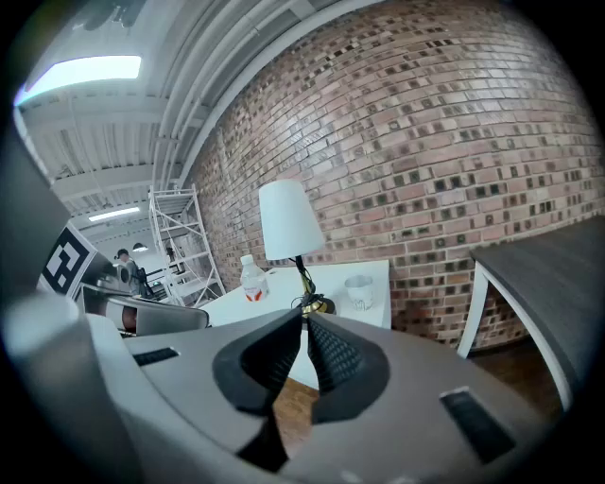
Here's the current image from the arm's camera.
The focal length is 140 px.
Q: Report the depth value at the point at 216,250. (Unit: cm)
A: Roughly 170.1 cm.
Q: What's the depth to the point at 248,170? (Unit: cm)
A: Roughly 101.9 cm.
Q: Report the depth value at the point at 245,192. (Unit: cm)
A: Roughly 109.4 cm.
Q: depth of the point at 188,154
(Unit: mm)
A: Roughly 1758 mm.
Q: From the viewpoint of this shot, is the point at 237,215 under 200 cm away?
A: Yes.
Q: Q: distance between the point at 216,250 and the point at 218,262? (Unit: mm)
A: Roughly 171 mm.
